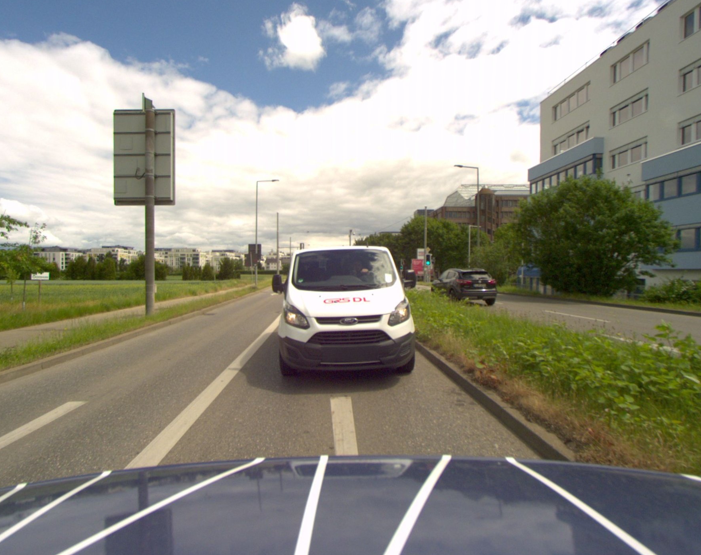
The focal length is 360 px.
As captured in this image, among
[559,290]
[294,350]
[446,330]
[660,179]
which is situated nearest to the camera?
[294,350]

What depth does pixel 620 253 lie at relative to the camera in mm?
16789

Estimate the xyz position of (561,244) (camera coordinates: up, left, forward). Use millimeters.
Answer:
(1587, -9900, 18031)

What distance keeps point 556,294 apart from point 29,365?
2053cm

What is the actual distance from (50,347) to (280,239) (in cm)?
5161

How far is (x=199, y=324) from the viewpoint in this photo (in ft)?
37.8

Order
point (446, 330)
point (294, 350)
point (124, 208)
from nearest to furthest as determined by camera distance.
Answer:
point (294, 350)
point (446, 330)
point (124, 208)

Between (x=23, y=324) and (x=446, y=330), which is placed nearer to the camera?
(x=446, y=330)

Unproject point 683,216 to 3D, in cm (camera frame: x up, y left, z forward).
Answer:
(408, -2196, 2581)

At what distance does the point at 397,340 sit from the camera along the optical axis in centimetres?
471

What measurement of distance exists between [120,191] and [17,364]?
8446 millimetres

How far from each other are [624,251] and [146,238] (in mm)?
19612

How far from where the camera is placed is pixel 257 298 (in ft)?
72.6

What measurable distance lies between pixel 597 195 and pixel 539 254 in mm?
4577

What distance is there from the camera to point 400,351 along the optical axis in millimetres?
4700

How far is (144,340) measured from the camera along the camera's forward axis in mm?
8849

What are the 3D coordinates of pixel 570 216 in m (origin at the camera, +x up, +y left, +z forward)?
(2.84, -10.06, 17.52)

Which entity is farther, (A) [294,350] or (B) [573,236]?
(B) [573,236]

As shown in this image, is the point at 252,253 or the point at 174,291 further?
the point at 252,253

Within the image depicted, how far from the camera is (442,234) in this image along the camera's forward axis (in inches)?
2927

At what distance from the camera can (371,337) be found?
14.9 ft

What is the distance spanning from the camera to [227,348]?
26.3ft

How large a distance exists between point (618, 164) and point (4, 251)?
44.4 meters
